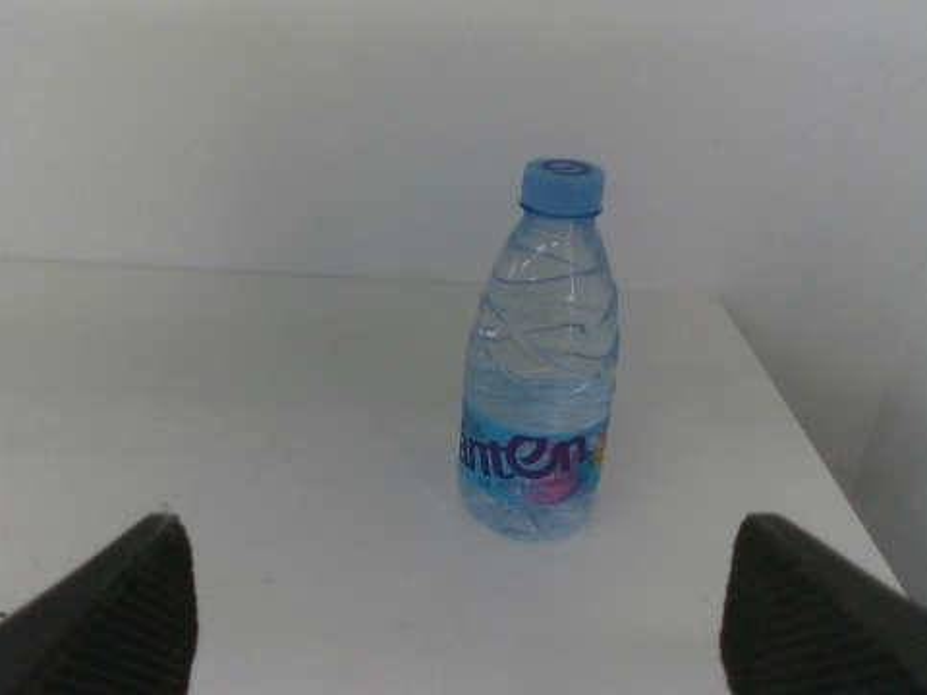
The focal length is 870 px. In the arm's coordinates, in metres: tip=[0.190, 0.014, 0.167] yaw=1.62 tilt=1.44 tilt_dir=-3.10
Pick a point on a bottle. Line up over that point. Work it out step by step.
Bottle: at (545, 338)
Where the gripper would land: below the image
Offset right in the image ≈ 0.051 m
Offset up in the image ≈ 0.223 m
Image right, in the arm's axes = (cos(yaw), sin(yaw)) = (cos(1.62), sin(1.62)) = (-0.049, 0.999)
Image up, in the arm's axes = (-sin(yaw), cos(yaw)) = (-0.999, -0.049)
Move = offset right × image right + offset up × image up = 0.051 × (-0.049, 0.999) + 0.223 × (-0.999, -0.049) = (-0.225, 0.040) m
Goal = tip + move = (0.190, 0.014) + (-0.225, 0.040) = (-0.035, 0.054) m
Distance to move = √((-0.225)² + 0.040²) = 0.229 m
Already lined up (within 0.02 m)? 0.229 ≥ 0.02, so no
